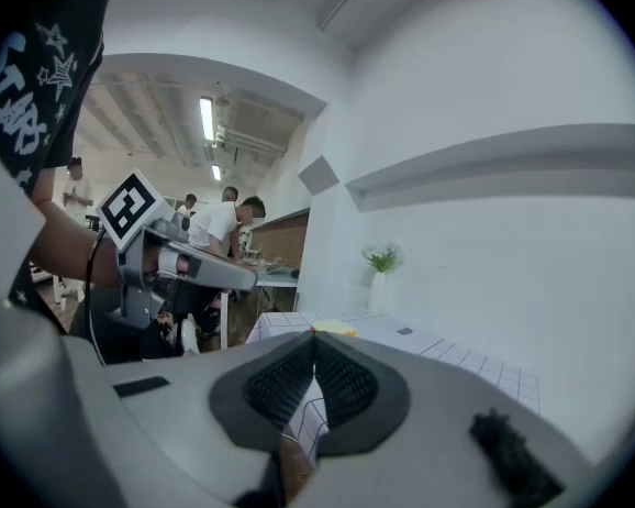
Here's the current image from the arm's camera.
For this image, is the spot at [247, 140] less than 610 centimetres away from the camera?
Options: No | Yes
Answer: Yes
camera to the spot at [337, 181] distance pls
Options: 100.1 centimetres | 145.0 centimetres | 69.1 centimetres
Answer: 100.1 centimetres
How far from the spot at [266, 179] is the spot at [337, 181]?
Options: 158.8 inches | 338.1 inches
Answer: 158.8 inches
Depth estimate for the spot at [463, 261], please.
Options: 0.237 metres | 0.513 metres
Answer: 0.513 metres
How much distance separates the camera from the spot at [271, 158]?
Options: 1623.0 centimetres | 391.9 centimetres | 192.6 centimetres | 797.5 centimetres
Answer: 391.9 centimetres
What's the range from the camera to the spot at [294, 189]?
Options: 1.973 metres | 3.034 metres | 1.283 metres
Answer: 1.973 metres
